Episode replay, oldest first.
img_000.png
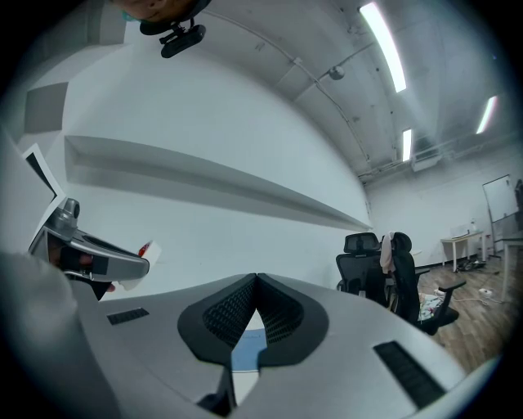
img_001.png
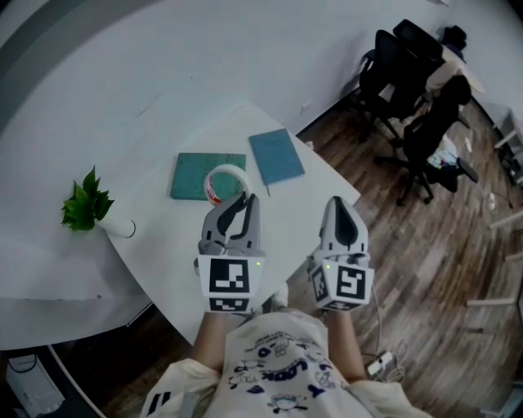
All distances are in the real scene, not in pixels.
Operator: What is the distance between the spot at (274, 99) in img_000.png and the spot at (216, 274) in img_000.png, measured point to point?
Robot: ~159.0 centimetres
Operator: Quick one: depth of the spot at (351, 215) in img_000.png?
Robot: ~158.1 centimetres
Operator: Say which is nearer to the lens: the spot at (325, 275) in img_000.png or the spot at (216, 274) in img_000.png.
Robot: the spot at (216, 274) in img_000.png
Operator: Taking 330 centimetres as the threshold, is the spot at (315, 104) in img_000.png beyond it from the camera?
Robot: nope
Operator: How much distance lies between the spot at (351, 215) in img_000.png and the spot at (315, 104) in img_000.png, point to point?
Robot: ~176.1 centimetres
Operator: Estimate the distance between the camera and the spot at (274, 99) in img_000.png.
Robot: ~103.5 centimetres
